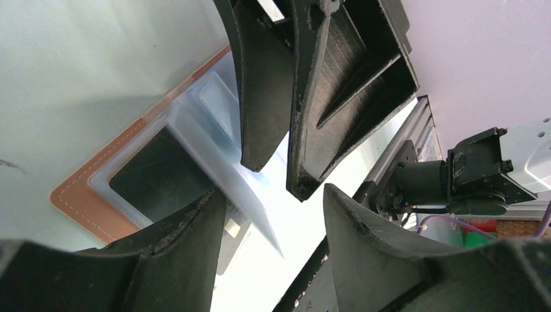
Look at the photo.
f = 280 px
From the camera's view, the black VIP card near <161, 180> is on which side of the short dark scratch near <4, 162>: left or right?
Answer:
right
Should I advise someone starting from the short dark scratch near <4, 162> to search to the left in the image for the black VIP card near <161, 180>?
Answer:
no
